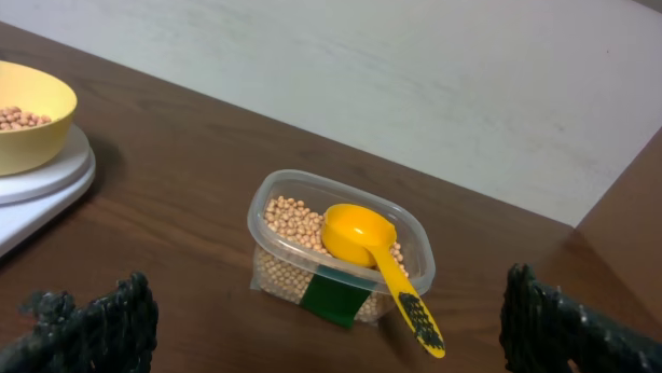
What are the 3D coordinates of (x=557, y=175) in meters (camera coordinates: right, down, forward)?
(0.427, -0.021, 0.665)

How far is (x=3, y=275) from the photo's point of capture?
0.23 m

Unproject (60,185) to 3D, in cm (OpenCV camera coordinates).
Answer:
(-21.8, 0.0, 27.5)

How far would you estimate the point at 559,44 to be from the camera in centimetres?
55.0

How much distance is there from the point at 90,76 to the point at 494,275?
0.63 m

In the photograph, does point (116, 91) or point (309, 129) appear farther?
point (309, 129)

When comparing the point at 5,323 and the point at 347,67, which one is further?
the point at 347,67

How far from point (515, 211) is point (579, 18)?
33.3 centimetres

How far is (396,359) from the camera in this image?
28.5 centimetres

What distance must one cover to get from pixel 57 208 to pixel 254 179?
0.20 metres

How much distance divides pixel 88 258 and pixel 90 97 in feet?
0.97

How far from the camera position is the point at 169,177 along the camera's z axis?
0.38m

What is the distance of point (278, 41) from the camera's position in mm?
545

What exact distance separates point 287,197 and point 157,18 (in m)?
0.40

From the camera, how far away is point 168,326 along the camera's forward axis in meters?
0.24

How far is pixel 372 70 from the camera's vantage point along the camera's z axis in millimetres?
568

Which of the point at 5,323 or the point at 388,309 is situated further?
the point at 388,309

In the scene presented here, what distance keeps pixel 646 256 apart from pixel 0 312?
31.60 inches

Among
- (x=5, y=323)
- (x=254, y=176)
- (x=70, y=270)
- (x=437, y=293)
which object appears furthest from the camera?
(x=254, y=176)

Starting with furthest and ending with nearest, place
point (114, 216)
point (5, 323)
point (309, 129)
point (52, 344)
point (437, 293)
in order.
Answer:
point (309, 129)
point (437, 293)
point (114, 216)
point (5, 323)
point (52, 344)

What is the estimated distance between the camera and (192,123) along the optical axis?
19.64 inches

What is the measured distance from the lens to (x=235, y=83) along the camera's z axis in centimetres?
57.8

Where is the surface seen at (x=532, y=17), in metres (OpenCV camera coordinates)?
(0.304, -0.255, 0.531)
